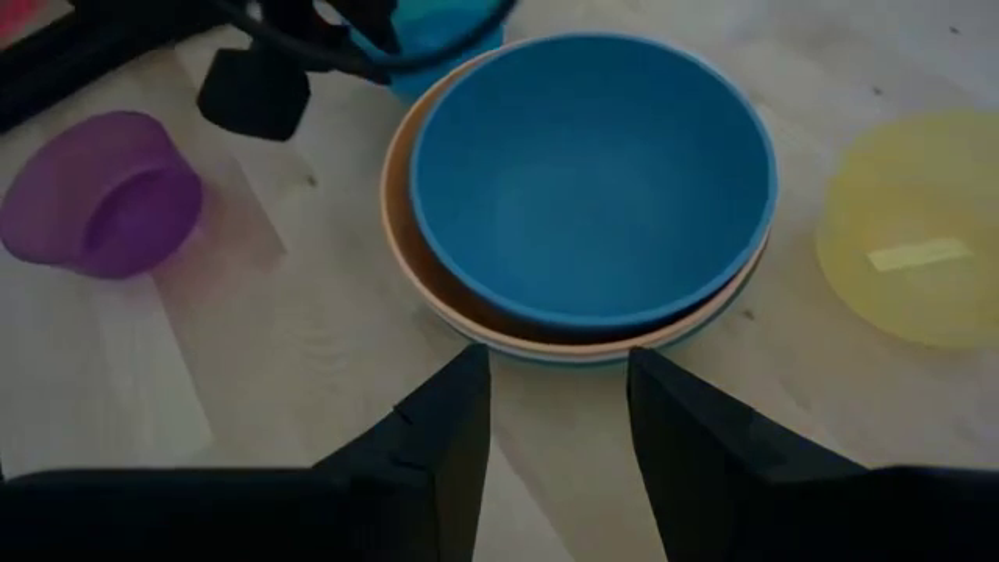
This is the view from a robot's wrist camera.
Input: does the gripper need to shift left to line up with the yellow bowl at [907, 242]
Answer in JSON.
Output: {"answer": false}
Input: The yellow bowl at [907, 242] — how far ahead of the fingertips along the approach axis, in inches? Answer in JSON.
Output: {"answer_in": 6.4}
